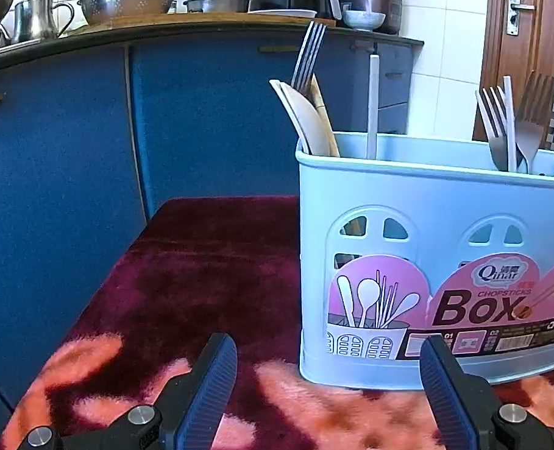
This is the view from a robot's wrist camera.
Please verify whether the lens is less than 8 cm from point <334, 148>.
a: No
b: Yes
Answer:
a
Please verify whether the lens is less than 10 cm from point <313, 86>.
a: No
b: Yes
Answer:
a
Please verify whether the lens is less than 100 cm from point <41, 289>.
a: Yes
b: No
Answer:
a
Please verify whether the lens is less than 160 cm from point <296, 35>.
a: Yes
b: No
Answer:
a
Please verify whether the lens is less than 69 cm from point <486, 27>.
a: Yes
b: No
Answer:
b
